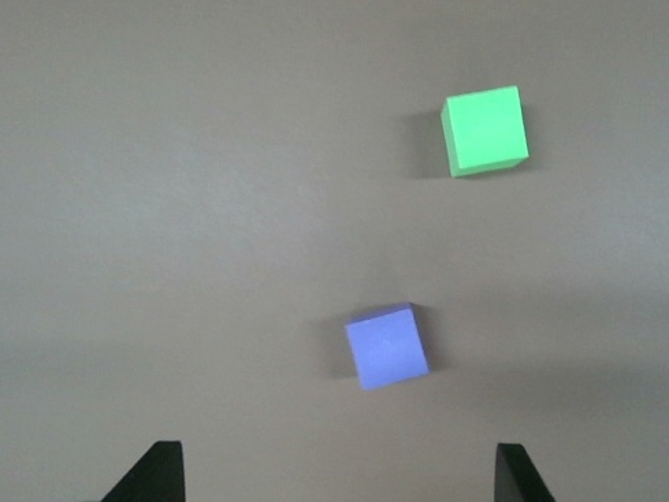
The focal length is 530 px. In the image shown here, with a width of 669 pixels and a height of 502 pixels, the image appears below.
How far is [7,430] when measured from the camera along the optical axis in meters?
0.560

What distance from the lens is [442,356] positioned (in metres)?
0.511

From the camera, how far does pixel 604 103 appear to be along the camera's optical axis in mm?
492

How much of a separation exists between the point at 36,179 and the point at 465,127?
424 millimetres

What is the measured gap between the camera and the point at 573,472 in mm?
497

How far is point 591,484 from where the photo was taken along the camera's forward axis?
49.6cm

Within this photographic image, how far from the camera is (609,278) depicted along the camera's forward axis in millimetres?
492

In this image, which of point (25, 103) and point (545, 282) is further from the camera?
point (25, 103)

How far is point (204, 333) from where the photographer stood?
537mm

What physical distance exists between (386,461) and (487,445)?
4.01 inches

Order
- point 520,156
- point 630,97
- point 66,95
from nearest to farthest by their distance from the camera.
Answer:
point 520,156
point 630,97
point 66,95

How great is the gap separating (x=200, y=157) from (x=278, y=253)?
0.398 feet

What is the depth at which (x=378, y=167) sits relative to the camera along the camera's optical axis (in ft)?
1.693

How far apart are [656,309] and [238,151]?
43.4cm

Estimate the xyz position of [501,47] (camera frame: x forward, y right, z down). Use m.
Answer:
(0.502, 0.159, -0.194)

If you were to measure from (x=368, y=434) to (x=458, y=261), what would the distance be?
19.3 centimetres

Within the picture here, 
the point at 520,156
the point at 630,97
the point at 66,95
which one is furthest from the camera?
the point at 66,95

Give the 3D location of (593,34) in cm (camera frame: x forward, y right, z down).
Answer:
(49.3, 24.5, -20.5)

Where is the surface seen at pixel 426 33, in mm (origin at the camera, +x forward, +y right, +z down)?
(510, 88, -208)

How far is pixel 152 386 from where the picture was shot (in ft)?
1.782

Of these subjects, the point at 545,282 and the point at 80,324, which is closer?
the point at 545,282

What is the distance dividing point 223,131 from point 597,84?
36.2 cm

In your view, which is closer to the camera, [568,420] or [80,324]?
[568,420]
